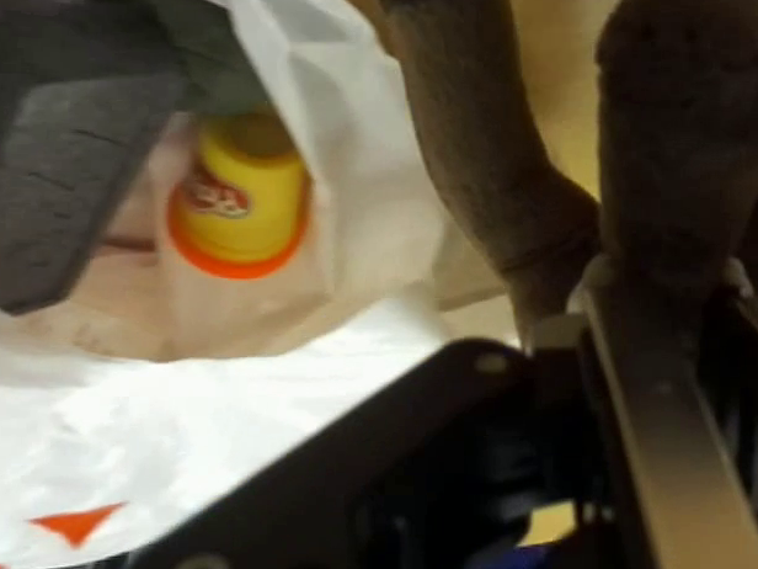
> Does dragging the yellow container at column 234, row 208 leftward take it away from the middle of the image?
yes
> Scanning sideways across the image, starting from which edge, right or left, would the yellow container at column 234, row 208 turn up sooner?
left
